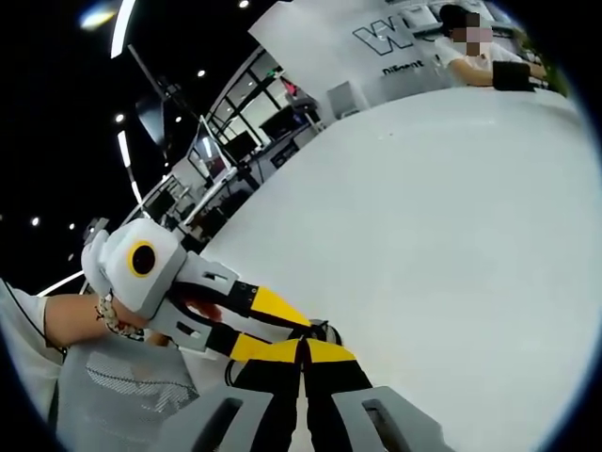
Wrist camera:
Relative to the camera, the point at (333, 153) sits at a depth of 0.508 m.
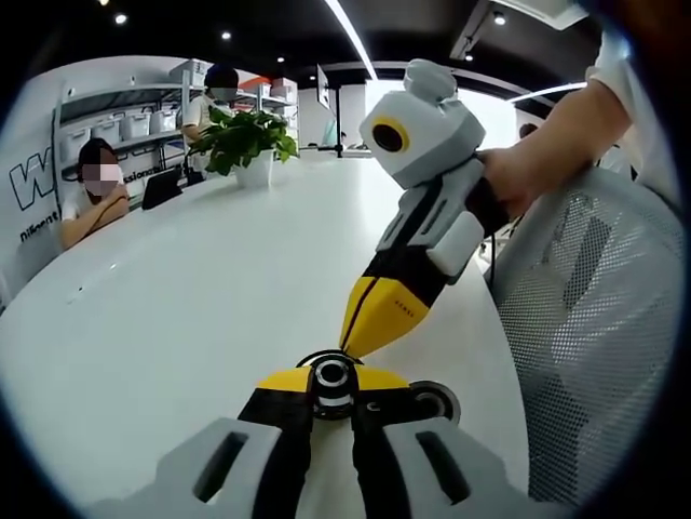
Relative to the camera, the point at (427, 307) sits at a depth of 0.109 m.
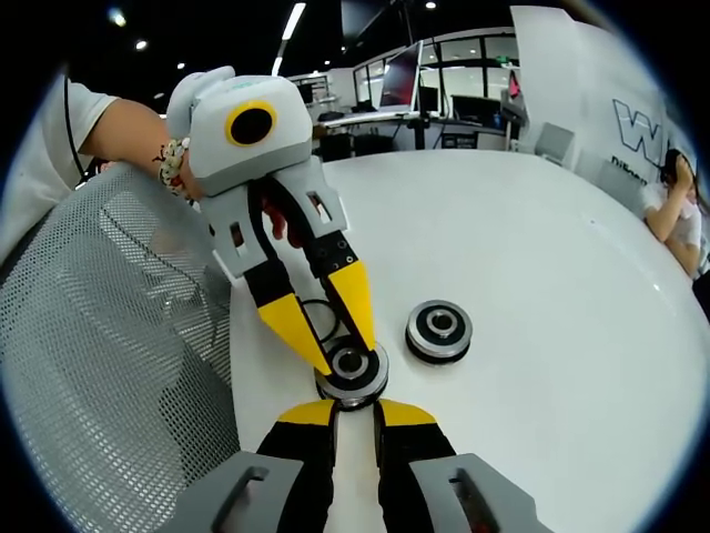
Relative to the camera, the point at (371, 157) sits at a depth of 0.539 m.
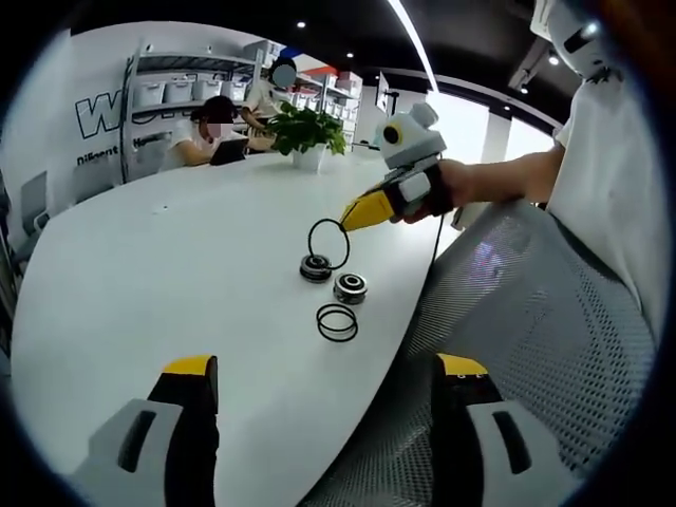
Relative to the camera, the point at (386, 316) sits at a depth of 0.254 m.
